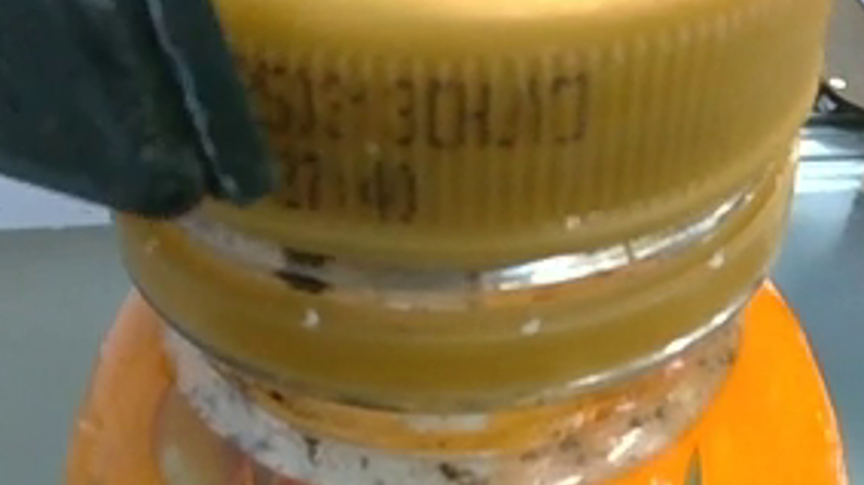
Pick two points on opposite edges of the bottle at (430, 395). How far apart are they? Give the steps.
Actual size ≈ 5.6 cm
Edges: (87, 395), (822, 395)
Size in pixels = 822 - 87 = 735 px
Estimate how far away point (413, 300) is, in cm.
6.1
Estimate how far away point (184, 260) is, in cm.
6.4
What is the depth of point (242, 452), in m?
0.07
